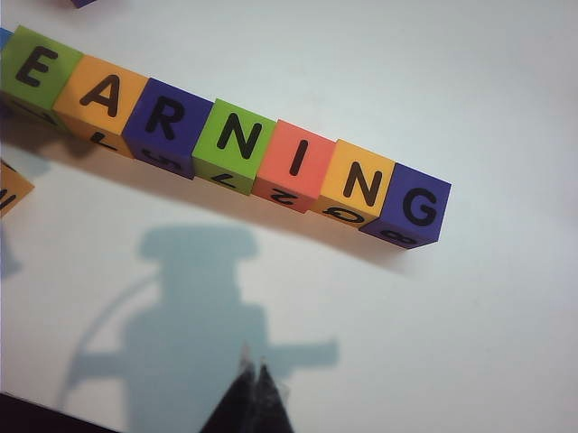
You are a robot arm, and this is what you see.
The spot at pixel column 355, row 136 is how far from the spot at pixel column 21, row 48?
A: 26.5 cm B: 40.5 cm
A

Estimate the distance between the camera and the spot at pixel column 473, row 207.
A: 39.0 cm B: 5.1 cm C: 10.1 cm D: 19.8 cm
A

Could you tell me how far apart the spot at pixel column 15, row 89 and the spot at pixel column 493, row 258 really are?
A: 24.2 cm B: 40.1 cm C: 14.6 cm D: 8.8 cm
B

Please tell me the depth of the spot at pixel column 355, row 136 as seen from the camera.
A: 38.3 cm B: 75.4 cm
A

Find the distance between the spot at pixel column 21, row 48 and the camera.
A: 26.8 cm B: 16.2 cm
A

